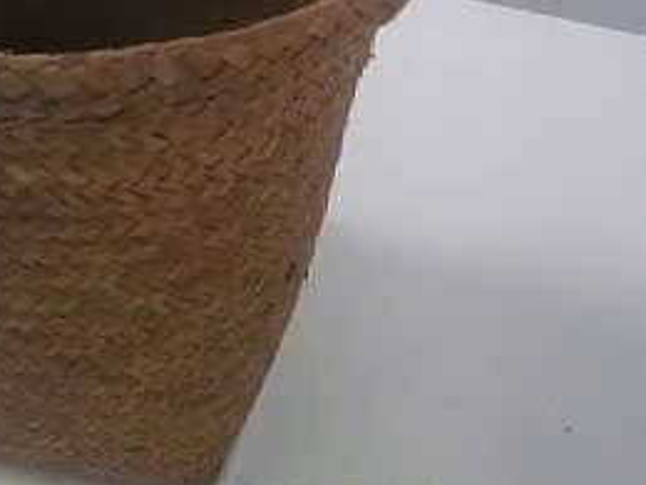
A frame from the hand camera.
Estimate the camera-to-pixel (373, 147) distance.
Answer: It's 27.4 in away.
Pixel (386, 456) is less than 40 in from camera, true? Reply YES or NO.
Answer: YES.
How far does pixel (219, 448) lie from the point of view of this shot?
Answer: About 19.9 in from the camera.
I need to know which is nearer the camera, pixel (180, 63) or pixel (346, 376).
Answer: Pixel (180, 63) is in front.
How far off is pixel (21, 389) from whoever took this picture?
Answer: 17.4 in.
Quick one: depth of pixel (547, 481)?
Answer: 21.2 in.
